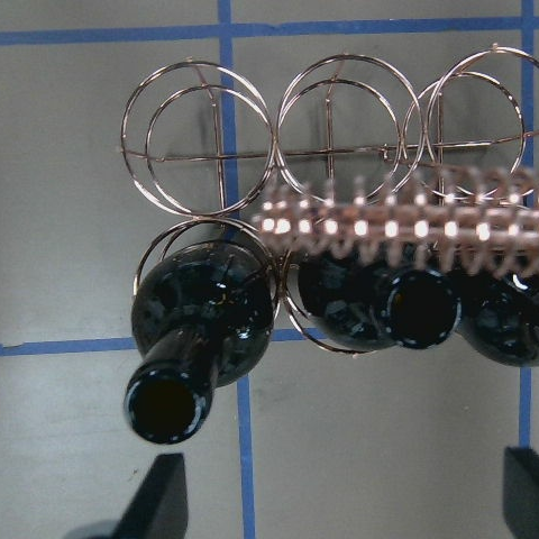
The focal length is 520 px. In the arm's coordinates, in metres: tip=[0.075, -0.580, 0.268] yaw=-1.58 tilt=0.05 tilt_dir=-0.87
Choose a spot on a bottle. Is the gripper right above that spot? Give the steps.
Bottle: pixel (203, 313)
Where the gripper would land: (305, 322)
Error right in the image ≈ -0.051 m
Error up in the image ≈ 0.037 m
Image right, in the arm's axes = (cos(yaw), sin(yaw)) = (cos(-1.58), sin(-1.58)) = (-0.009, -1.000)
Image up, in the arm's axes = (-sin(yaw), cos(yaw)) = (1.000, -0.009)
Move = error right × image right + error up × image up = -0.051 × (-0.009, -1.000) + 0.037 × (1.000, -0.009) = (0.037, 0.051) m
Goal = tip + move = (0.075, -0.580) + (0.037, 0.051) = (0.112, -0.529) m
Distance to move = √(0.037² + 0.051²) = 0.063 m
Lined up (within 0.02 m)? 0.063 ≥ 0.02, so no
